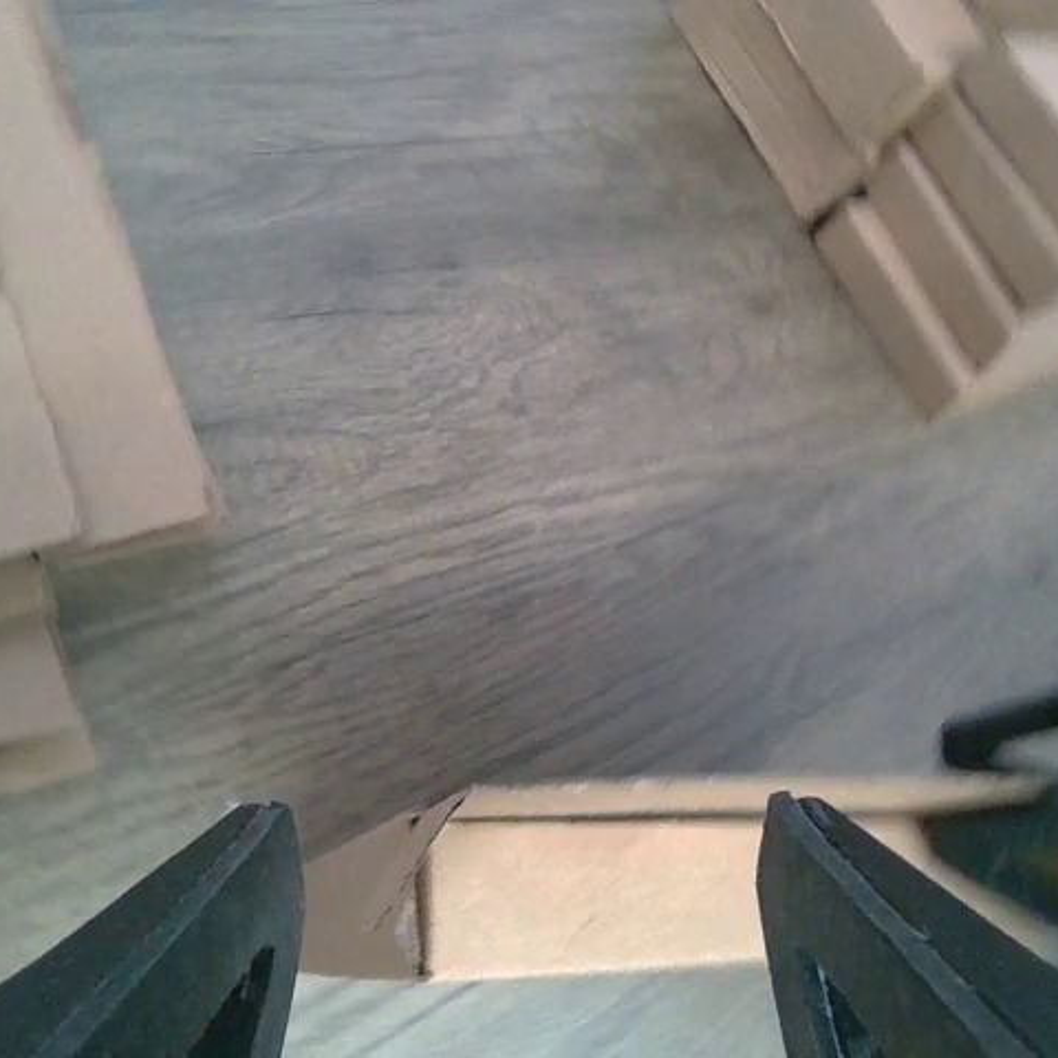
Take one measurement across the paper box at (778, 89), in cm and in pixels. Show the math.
Physical size ≈ 4.7 cm
Edge pixels: (737, 116), (802, 75)
Size in the image = √((802 − 737)² + (116 − 75)²) = 77 px
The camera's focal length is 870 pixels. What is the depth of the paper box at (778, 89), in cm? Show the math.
Depth = focal length × physical size ÷ size in the image = 870 × 4.7 ÷ 77 = 53.1 cm
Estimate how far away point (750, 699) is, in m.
0.381
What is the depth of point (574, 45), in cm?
52.2
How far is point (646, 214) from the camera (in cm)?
48.6
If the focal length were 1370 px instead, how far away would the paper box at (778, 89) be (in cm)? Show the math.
Depth = focal length × physical size ÷ size in the image = 1370 × 4.7 ÷ 77 = 83.6 cm
